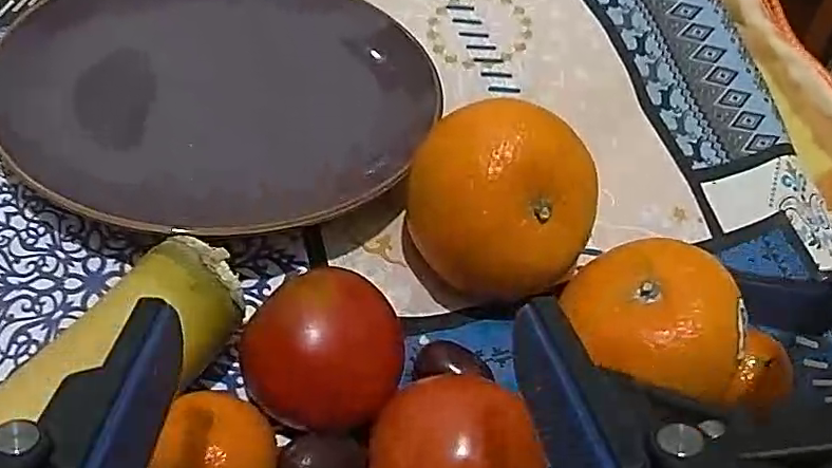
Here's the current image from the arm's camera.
Pushing the dark purple plate located at <204, 98> to the tomato located at <322, 351> moves it, in depth from the camera, closer
Along the camera's depth axis, the long yellow-green fruit located at <192, 275> relative to the dark purple plate located at <204, 98> is closer.
In the photo, the long yellow-green fruit located at <192, 275> appears, relative to the tomato located at <322, 351>, more to the left.
Along the image's vertical axis, the long yellow-green fruit located at <192, 275> is displaced from the tomato located at <322, 351> in this direction: up.
